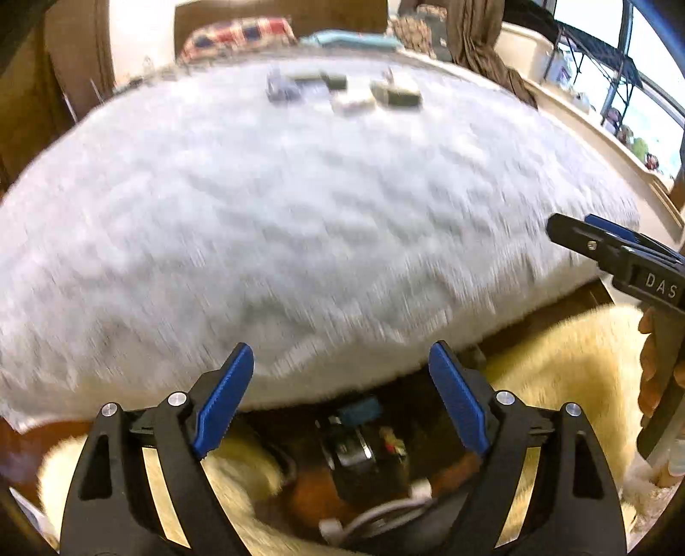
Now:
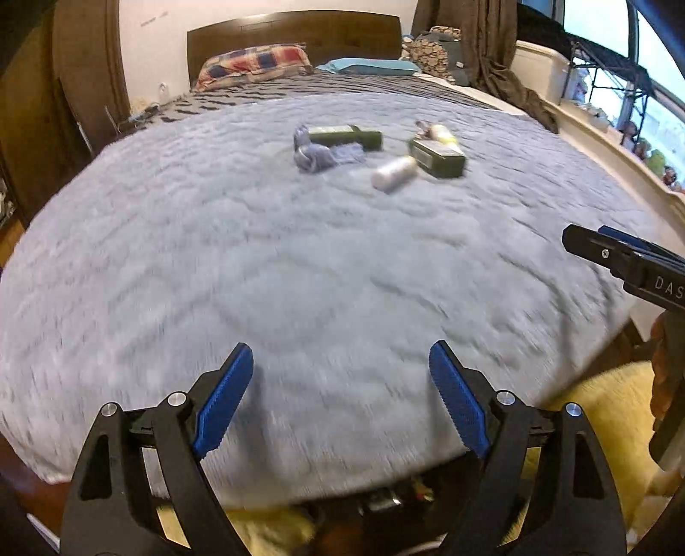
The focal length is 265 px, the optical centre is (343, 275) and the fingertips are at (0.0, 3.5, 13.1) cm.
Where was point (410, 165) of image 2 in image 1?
[368, 97]
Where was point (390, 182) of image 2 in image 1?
[347, 107]
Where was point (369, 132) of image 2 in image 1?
[335, 75]
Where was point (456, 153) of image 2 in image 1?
[411, 92]
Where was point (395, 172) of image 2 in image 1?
[354, 102]
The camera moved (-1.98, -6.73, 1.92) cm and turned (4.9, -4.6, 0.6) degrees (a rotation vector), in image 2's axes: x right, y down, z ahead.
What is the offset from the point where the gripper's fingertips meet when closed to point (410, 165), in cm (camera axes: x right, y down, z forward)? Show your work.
Match in image 1: (368, 97)
Lens distortion: too large to triangulate
Estimated depth ≈ 24.4 cm
Right of the camera ≈ 6.8 cm
Down from the camera ≈ -11.1 cm
Offset = (right, down, depth) - fingertips = (6.8, -11.1, 24.4) - (0.0, 3.5, 13.1) = (6.8, -14.6, 11.3) cm
Is that point where the fingertips would close? no
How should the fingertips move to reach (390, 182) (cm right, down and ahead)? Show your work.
Match in image 1: (347, 107)
Lens distortion: too large to triangulate
Estimated depth ≈ 22.6 cm
Right of the camera ≈ 4.3 cm
Down from the camera ≈ -8.4 cm
Offset = (right, down, depth) - fingertips = (4.3, -8.4, 22.6) - (0.0, 3.5, 13.1) = (4.3, -11.9, 9.5) cm
Is that point where the fingertips would close? no
